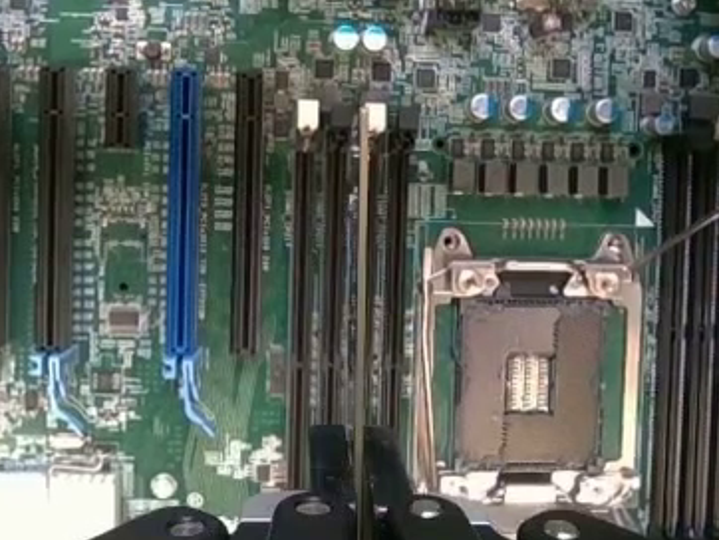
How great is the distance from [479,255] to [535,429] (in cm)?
6.2

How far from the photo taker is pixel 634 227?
0.891 ft

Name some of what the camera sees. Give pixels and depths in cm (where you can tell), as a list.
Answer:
- processor socket (527,372): 27.0 cm
- ram (364,282)

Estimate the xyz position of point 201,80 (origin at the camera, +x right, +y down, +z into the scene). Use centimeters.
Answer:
(-5.1, -6.1, 24.7)

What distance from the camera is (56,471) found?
249 mm

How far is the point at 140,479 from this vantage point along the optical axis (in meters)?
0.257

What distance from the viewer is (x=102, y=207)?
24.7 centimetres

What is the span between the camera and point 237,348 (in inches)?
9.74

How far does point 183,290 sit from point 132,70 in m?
0.071

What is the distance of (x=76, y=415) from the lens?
25.3cm

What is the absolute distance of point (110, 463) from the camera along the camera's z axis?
0.256 m

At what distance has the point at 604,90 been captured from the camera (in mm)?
266

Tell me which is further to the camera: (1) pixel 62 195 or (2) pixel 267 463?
(2) pixel 267 463

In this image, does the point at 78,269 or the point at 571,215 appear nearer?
the point at 78,269

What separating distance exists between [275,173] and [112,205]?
54 millimetres

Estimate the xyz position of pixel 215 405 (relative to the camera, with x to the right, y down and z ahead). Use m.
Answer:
(-0.048, 0.045, 0.259)

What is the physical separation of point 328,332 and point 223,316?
3.5cm
